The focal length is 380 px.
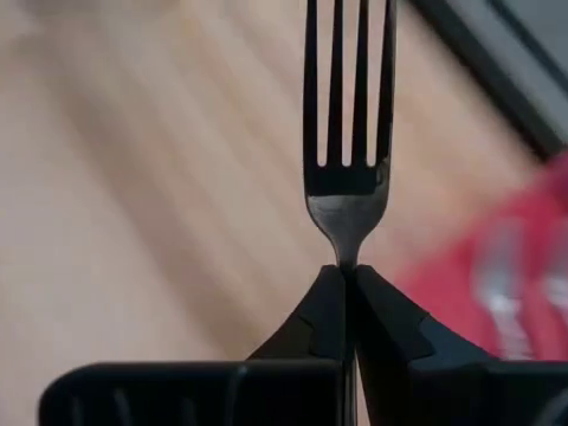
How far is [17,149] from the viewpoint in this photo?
0.267 m

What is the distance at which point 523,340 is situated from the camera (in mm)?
247

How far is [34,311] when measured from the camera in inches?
9.59

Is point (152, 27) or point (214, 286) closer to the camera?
point (214, 286)

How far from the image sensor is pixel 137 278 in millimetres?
251

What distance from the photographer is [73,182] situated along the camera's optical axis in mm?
263

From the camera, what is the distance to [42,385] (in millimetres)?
235

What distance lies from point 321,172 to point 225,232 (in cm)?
16.5

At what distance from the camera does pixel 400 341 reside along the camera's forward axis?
0.064 meters

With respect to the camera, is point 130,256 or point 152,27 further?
point 152,27

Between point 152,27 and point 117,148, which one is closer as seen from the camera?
point 117,148

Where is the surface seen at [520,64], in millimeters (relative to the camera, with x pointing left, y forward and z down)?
(-186, 286, -117)

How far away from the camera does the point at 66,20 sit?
29.0cm

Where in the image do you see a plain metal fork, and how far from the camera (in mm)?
(346, 181), 102 mm

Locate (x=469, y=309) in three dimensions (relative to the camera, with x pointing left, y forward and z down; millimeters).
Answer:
(-128, 254, 67)

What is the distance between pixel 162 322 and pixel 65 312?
0.190 ft

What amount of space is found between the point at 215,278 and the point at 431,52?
0.241 meters

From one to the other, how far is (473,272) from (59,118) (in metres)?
0.305
